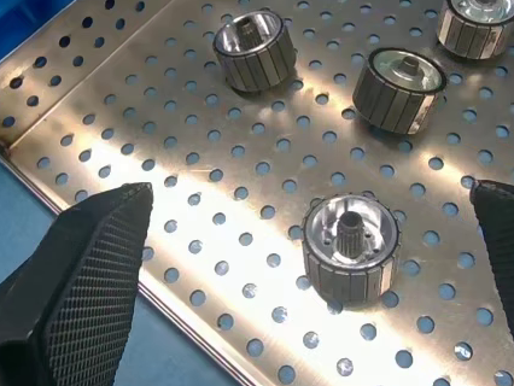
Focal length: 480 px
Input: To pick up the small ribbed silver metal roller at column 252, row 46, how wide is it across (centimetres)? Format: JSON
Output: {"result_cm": 4}
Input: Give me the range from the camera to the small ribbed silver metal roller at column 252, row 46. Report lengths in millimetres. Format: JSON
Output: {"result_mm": 233}
